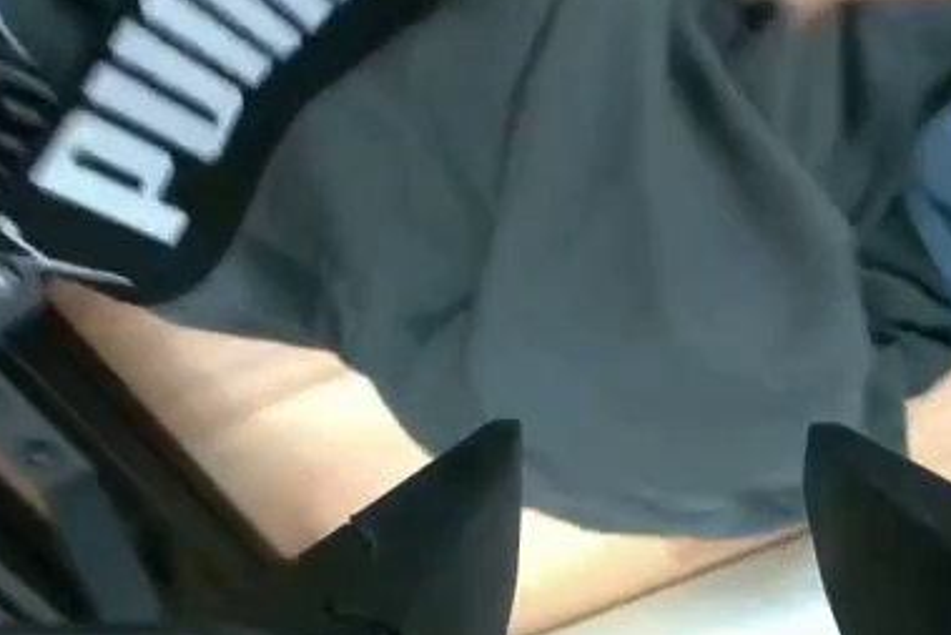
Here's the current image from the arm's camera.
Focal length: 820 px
The gripper needs to line up with the dark grey lettered-waistband garment at [605, 242]; what side-to-side move does that take? I need it in m. Count left as positive.
0.006
How far away from the viewer does the dark grey lettered-waistband garment at [605, 242] sit? I need it in m.
0.154
Seen from my wrist camera, is the dark grey lettered-waistband garment at [605, 242] above or below my line, and how far? I need it in m. Positive means up.
0.017
